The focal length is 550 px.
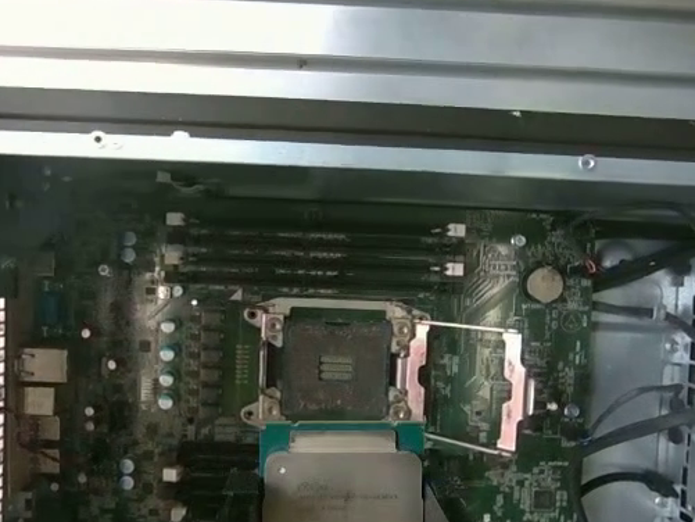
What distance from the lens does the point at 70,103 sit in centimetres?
14.8

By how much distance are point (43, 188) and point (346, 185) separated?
13.6 centimetres

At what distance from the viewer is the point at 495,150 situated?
16.0 centimetres

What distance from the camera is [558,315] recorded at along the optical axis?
1.042 ft

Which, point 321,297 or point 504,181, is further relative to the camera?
point 321,297

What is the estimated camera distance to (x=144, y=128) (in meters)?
0.151

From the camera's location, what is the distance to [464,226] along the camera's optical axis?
29.4 cm

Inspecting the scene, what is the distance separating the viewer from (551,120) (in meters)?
0.160

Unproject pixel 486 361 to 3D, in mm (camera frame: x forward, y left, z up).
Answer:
(314, -78, -57)

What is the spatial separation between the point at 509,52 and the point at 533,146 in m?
0.206

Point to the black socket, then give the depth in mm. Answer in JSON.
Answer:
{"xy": [332, 367], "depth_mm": 303}

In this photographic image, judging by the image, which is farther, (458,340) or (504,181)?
(458,340)

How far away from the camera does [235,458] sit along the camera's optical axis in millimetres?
296

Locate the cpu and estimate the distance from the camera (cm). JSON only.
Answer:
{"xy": [343, 515], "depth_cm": 14.1}

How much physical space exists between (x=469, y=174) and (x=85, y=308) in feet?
0.753

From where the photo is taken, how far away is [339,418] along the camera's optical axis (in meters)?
0.302

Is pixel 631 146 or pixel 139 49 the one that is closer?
pixel 631 146

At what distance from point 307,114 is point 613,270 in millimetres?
247

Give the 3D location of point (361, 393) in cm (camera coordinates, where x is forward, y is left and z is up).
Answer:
(30.3, -0.7, -7.4)
